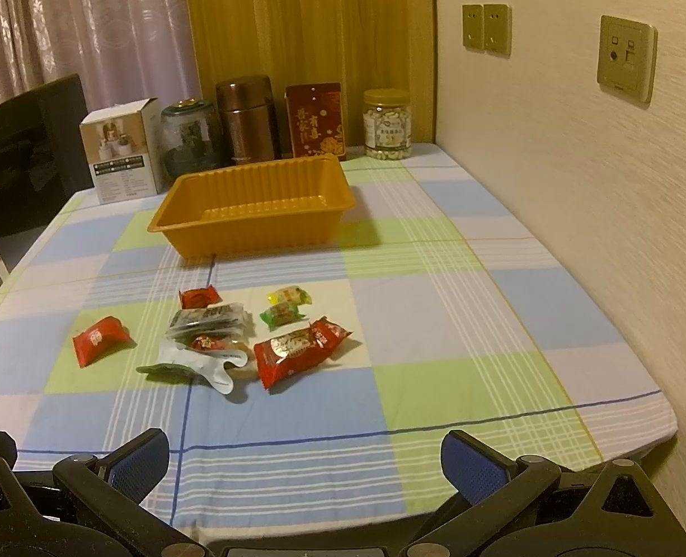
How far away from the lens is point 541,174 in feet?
1.782

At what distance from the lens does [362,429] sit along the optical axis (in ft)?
1.055

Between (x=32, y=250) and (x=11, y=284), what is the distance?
0.369 feet

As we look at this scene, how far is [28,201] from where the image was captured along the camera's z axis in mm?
877

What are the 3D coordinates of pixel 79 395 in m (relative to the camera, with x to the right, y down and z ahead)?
(-0.266, 0.112, 0.350)

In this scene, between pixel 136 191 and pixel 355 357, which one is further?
pixel 136 191

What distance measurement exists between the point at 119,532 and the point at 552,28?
619mm

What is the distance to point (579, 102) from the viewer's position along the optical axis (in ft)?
1.385

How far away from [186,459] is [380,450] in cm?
15.7

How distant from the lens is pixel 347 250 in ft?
1.804

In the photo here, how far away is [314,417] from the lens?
1.095 ft

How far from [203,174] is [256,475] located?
1.722 feet

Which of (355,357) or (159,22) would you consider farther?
(159,22)

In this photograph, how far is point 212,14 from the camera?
696mm

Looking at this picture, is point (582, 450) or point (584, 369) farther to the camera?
point (584, 369)

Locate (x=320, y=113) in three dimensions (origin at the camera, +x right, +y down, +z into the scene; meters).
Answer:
(-0.037, -0.323, 0.771)

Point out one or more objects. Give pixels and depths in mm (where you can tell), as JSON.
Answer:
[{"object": "dark clear-wrapped bar", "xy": [210, 321]}, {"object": "empty orange tray", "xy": [250, 231], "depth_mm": 529}, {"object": "white-green pouch", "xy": [195, 366], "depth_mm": 355}, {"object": "larger red pack", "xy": [301, 352], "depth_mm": 364}, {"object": "red pillow pack", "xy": [100, 340], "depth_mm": 391}, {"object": "wall", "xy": [614, 226], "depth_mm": 405}]

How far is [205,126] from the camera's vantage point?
2.447 feet
